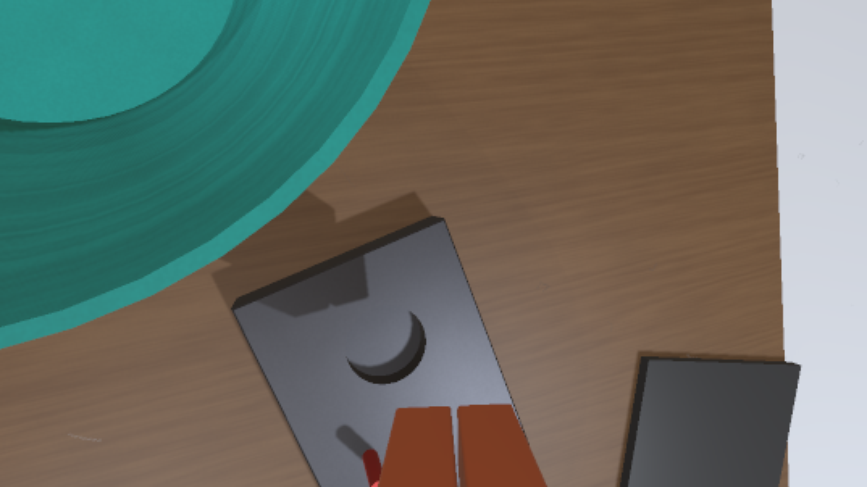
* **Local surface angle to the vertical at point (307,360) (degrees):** 90 degrees
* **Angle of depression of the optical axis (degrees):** 73 degrees
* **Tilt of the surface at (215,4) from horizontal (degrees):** 0 degrees
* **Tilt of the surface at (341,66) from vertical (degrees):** 28 degrees
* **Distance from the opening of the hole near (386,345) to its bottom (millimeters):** 6 mm
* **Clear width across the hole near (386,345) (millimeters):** 21 mm
